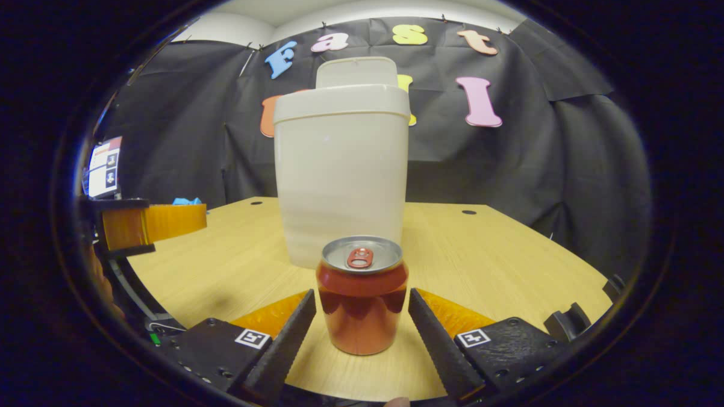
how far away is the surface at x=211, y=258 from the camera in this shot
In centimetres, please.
Roughly 27.4 centimeters.
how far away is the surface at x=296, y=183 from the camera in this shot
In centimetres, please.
Roughly 25.0 centimeters.
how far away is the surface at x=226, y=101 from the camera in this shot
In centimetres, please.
Roughly 84.7 centimeters.
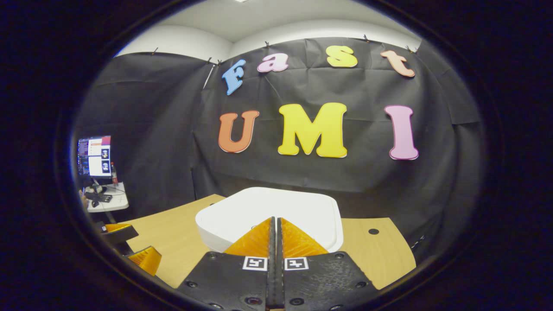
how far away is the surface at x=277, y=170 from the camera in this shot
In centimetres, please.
Roughly 72.0 centimeters.
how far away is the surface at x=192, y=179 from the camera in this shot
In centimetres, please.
Roughly 99.9 centimeters.
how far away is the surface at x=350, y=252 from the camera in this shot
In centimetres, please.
Roughly 34.2 centimeters.
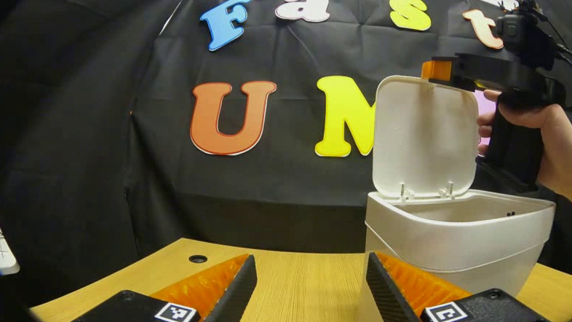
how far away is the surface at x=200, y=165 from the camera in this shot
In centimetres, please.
Roughly 68.0 centimeters.
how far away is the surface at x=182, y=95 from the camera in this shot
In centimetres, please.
Roughly 72.7 centimeters.
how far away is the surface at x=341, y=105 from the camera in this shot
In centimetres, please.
Roughly 66.9 centimeters.
